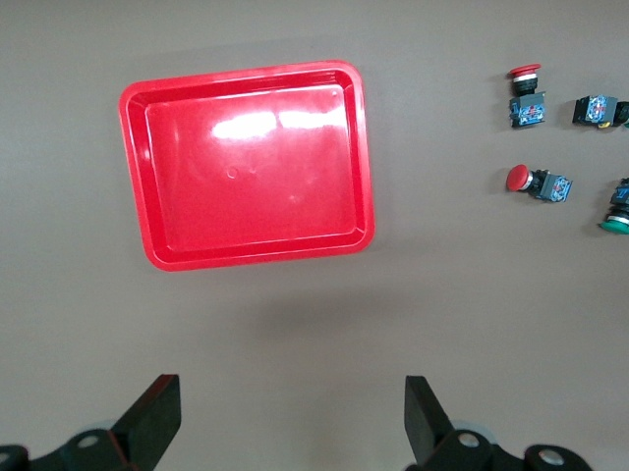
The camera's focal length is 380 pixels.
Query: depth of the spot at (x=390, y=358)
(in centimetres) A rough figure will do.
Result: 60 cm
Query: Distance of the spot at (x=600, y=213) from the lens? (in centimetres) A rough figure will do.
Result: 57 cm
Query: Is it the spot at (x=48, y=422) or the spot at (x=319, y=73) that's closer to the camera?
Result: the spot at (x=319, y=73)
Query: distance camera the spot at (x=223, y=435)
(in centimetres) A rough figure will do.
Result: 63 cm
Query: What distance separates the spot at (x=83, y=237) from the camera? (in centimetres) A rough figure will do.
Result: 57 cm
